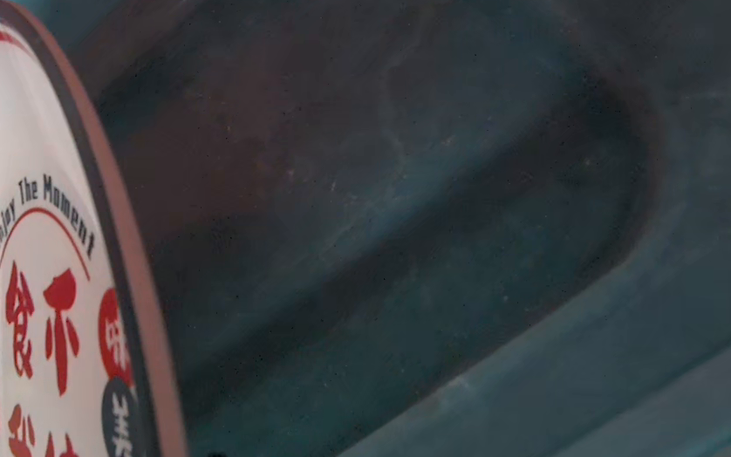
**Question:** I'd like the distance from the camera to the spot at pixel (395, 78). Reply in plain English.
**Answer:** Roughly 252 millimetres from the viewpoint.

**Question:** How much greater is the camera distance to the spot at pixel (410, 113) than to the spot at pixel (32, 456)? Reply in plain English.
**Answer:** 104 millimetres more distance.

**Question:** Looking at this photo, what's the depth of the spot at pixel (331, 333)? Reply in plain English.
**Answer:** I'd say 240 millimetres.

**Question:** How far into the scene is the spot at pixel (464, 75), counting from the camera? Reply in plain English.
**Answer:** Somewhere near 248 millimetres.

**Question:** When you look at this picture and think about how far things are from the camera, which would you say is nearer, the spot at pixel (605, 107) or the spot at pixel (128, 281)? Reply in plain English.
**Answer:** Closer: the spot at pixel (128, 281)

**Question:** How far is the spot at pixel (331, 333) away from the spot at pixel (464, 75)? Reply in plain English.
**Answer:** They're about 107 millimetres apart.

